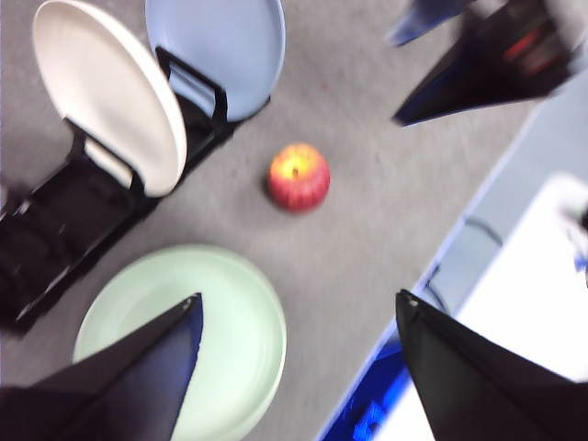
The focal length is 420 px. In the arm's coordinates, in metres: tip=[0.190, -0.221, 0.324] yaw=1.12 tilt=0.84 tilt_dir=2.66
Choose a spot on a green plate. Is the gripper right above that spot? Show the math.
Green plate: pixel (242, 356)
Spot straight below the gripper: (290, 396)
Offset right in the picture ~ -0.050 m
Offset up in the picture ~ 0.037 m
Picture right, in the arm's axes = (cos(yaw), sin(yaw)) = (cos(1.12), sin(1.12)) = (0.436, 0.900)
Picture up, in the arm's axes = (-sin(yaw), cos(yaw)) = (-0.900, 0.436)
Move = offset right * picture right + offset up * picture up = -0.050 * (0.436, 0.900) + 0.037 * (-0.900, 0.436) = (-0.055, -0.029) m
Goal = tip + move = (0.190, -0.221) + (-0.055, -0.029) = (0.135, -0.250) m
Distance to move = sqrt((-0.055)**2 + (-0.029)**2) = 0.062 m
Lined up (within 0.02 m)? 0.062 >= 0.02, so no
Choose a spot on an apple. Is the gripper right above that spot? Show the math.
Apple: pixel (299, 176)
Spot straight below the gripper: (290, 396)
Offset right in the picture ~ 0.006 m
Offset up in the picture ~ 0.212 m
Picture right, in the arm's axes = (cos(yaw), sin(yaw)) = (cos(1.12), sin(1.12)) = (0.436, 0.900)
Picture up, in the arm's axes = (-sin(yaw), cos(yaw)) = (-0.900, 0.436)
Move = offset right * picture right + offset up * picture up = 0.006 * (0.436, 0.900) + 0.212 * (-0.900, 0.436) = (-0.188, 0.098) m
Goal = tip + move = (0.190, -0.221) + (-0.188, 0.098) = (0.002, -0.123) m
Distance to move = sqrt((-0.188)**2 + 0.098**2) = 0.212 m
Lined up (within 0.02 m)? 0.212 >= 0.02, so no
